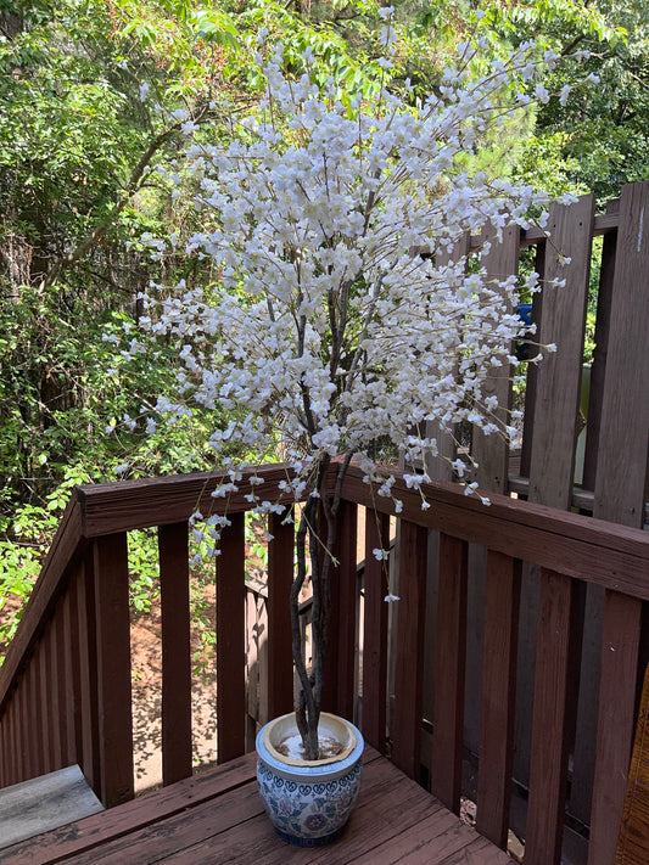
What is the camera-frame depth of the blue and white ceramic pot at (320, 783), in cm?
117.4
